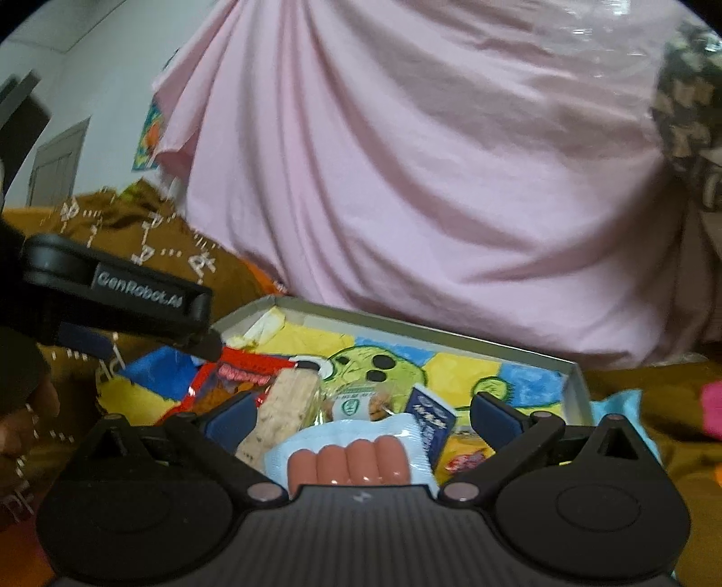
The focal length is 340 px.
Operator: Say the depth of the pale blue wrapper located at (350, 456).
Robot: around 6.2 inches
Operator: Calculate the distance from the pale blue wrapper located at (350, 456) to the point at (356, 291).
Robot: around 10.1 inches
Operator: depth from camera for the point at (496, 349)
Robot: around 12.0 inches
